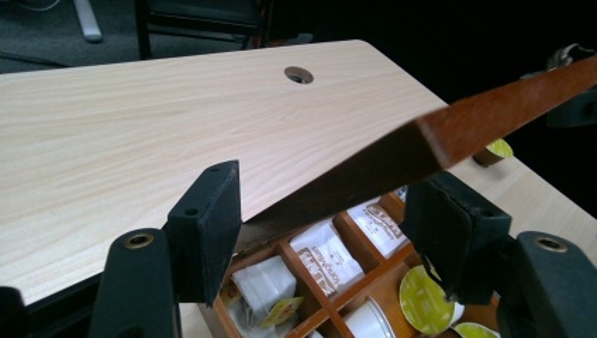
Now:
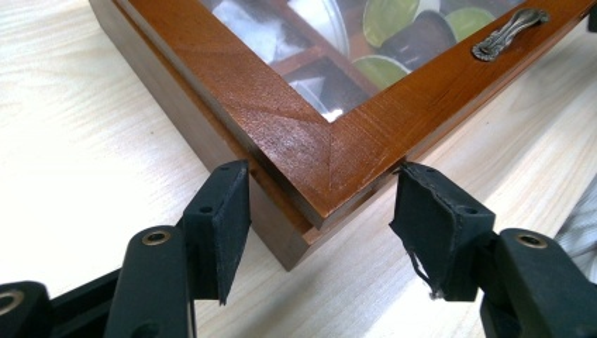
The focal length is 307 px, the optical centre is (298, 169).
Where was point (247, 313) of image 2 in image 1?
out of view
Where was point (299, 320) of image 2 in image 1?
out of view
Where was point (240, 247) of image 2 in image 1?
on the gripper
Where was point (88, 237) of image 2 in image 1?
out of view
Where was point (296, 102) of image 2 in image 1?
out of view
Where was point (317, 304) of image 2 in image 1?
out of view
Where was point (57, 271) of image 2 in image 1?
out of view
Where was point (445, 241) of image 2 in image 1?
on the gripper
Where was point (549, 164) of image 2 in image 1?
out of view
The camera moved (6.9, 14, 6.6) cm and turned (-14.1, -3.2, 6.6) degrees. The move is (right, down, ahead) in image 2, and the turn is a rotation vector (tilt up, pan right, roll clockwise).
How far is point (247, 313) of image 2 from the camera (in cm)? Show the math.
Match in image 1: out of view, so can't triangulate
Depth ≈ 13.0 cm
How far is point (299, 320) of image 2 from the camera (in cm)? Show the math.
Match in image 1: out of view, so can't triangulate
Depth ≈ 13.2 cm
